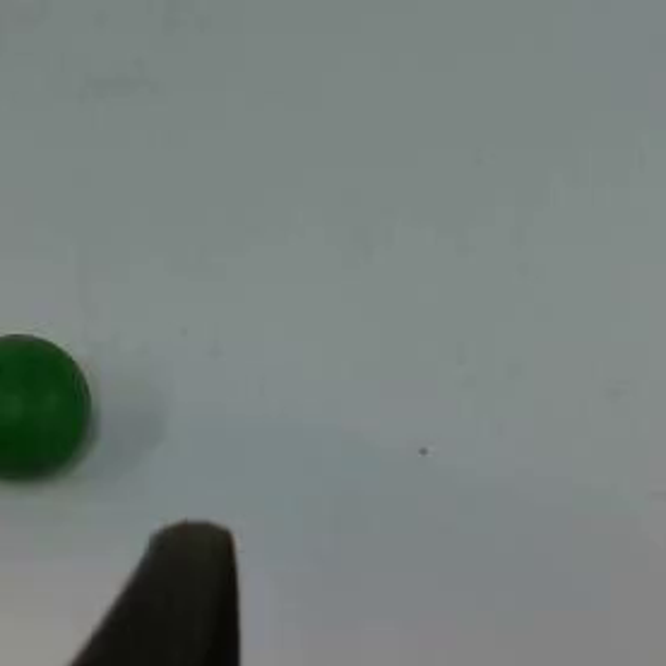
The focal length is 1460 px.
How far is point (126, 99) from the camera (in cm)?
54.7
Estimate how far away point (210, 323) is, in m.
0.478
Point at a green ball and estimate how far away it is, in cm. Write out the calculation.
Location: (18, 405)
Edges: (16, 335), (16, 479)
Size in the image = 479 - 335 = 144 px
Physical size ≈ 4.2 cm
Distance from the camera = focal length * physical size / size in the image = 1460 * 4.2 / 144 = 42.6 cm
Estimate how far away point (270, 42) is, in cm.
56.3
